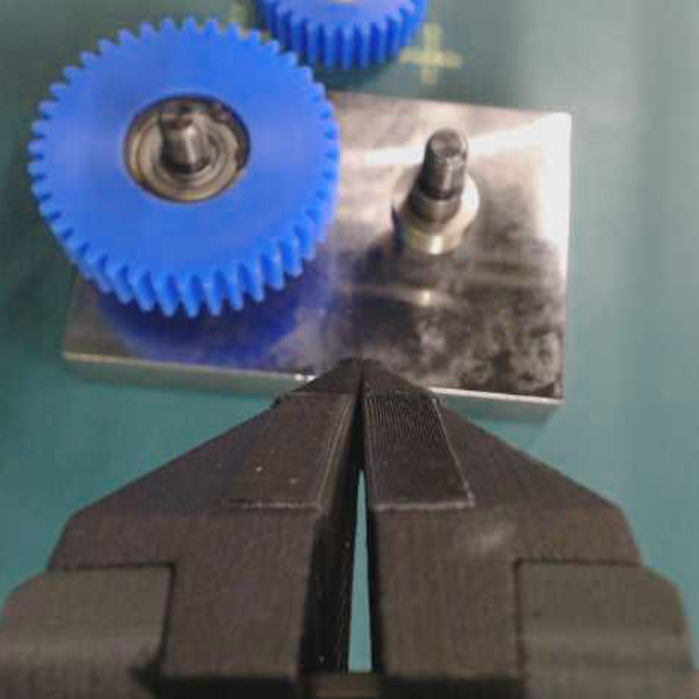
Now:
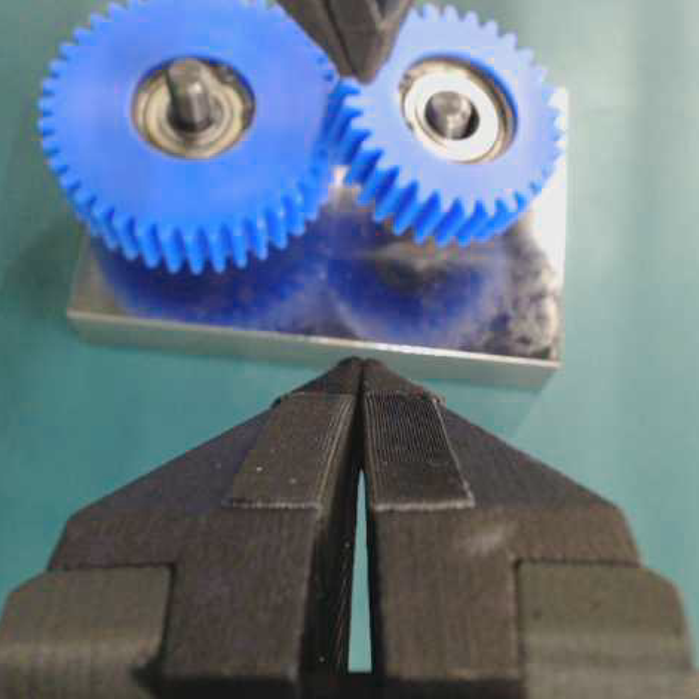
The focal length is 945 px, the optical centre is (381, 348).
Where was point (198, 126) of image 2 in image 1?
[192, 168]
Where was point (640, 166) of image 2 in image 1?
[644, 193]
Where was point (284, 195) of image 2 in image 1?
[279, 239]
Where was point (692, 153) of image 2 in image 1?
[696, 178]
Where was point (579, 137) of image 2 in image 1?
[581, 160]
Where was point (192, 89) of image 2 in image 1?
[185, 132]
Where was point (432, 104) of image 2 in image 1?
[431, 146]
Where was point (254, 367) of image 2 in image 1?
[253, 404]
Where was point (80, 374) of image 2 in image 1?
[77, 414]
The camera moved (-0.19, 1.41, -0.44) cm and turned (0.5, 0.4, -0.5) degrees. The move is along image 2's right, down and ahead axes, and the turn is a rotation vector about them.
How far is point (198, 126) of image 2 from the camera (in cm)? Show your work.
Same point in image 1: (192, 168)
Lens distortion: small
Corrected for the turn = (192, 168) rotated by (-0.5, -0.4, 0.5) degrees = (187, 175)
Disparity in y = 175 - 126 = 49 px
Pixels from centre = 175 - 348 = -173 px
Depth = (focal length · move down - pixels from centre · move ahead) / disparity = (945 · 1.41 - (-173) · (-0.44)) / 49 = (1332.45 - 76.12) / 49 = 1256.33 / 49 = 25.6 cm
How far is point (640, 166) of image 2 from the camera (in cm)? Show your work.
Same point in image 1: (644, 193)
Lens distortion: small
Corrected for the turn = (644, 193) rotated by (-0.5, -0.4, 0.5) degrees = (638, 204)
Disparity in y = 204 - 166 = 38 px
Pixels from centre = 204 - 348 = -144 px
Depth = (focal length · move down - pixels from centre · move ahead) / disparity = (945 · 1.41 - (-144) · (-0.44)) / 38 = (1332.45 - 63.36) / 38 = 1269.09 / 38 = 33.4 cm
